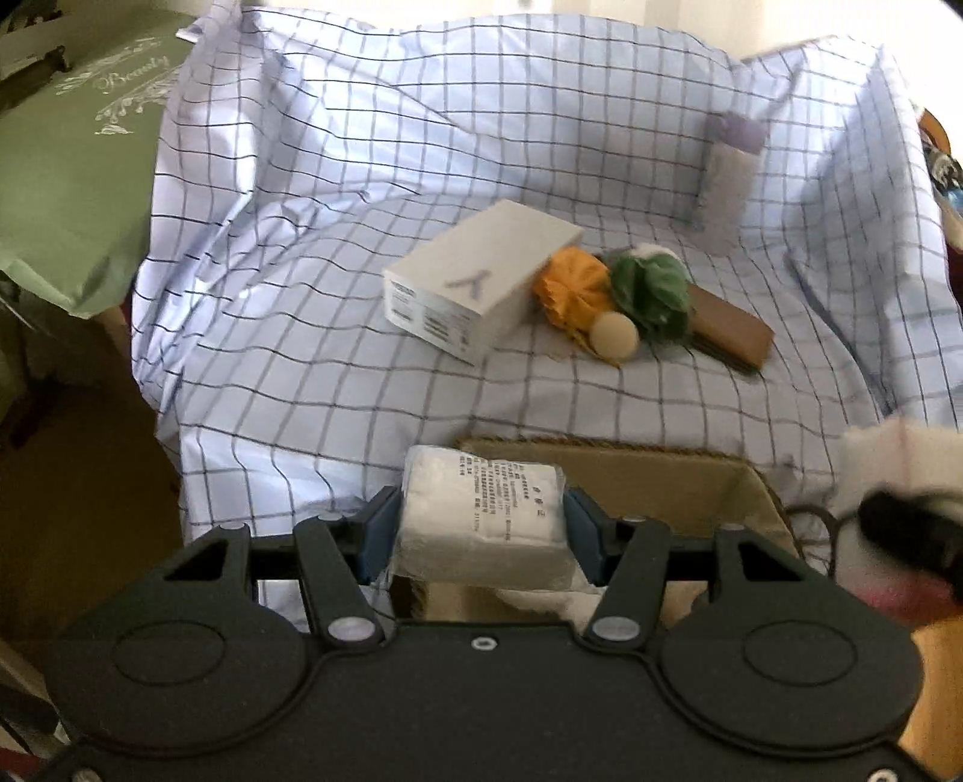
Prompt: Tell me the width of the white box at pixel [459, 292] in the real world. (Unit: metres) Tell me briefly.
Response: About 0.097 m across.

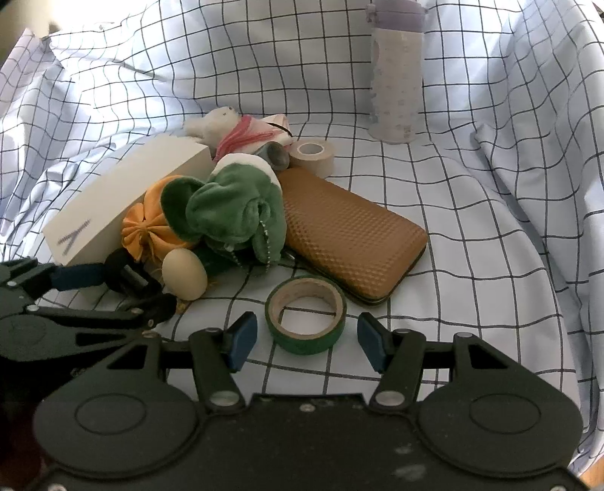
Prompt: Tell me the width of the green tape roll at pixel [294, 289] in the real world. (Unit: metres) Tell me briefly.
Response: About 0.045 m across.

